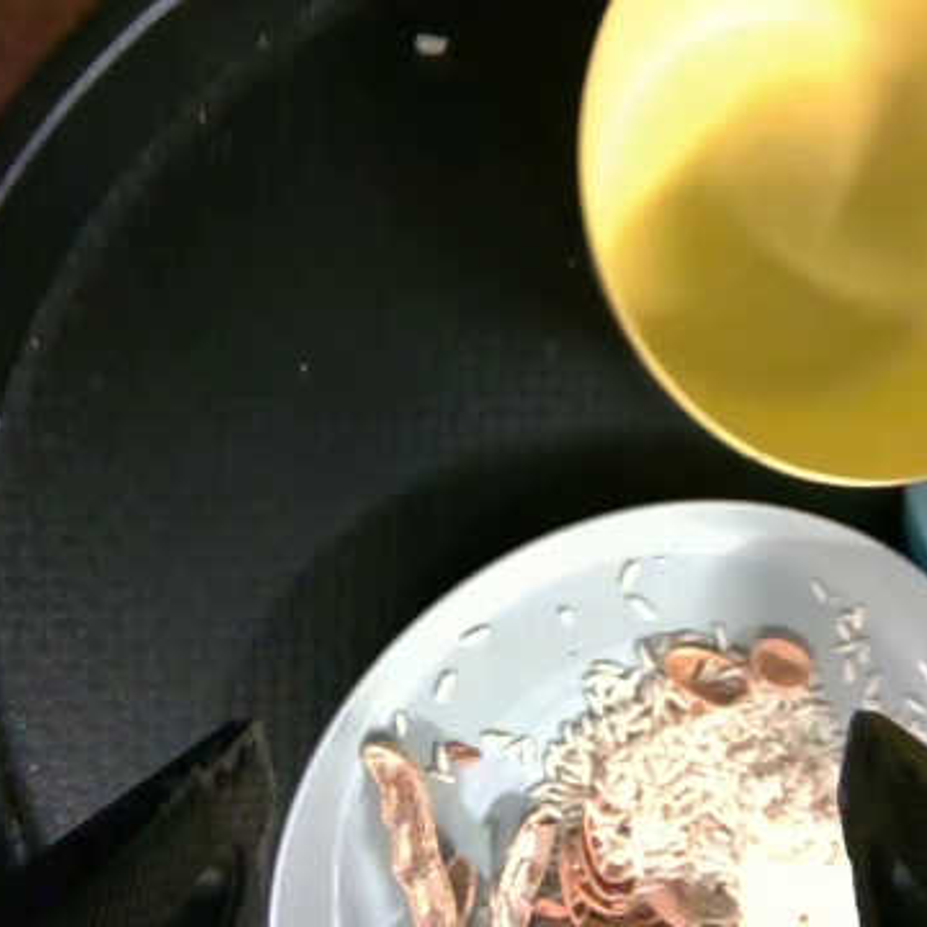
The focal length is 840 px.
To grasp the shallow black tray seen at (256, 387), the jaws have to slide left.
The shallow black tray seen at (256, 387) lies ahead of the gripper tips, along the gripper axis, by 0.102 meters.
